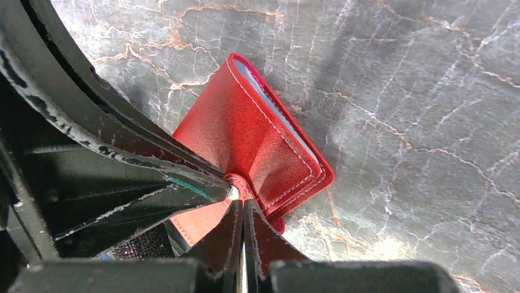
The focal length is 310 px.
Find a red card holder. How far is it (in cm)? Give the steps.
Position in the image: (238, 127)
Edges: (203, 92), (316, 193)
Apparent size = √((316 − 203)² + (193 − 92)²) = 152 px
Actual size ≈ 7.7 cm
Depth = focal length × actual size ÷ apparent size = 310 × 7.7 ÷ 152 = 15.7 cm
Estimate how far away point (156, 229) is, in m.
0.217
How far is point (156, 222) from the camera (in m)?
0.141
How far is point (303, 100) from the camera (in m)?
0.145
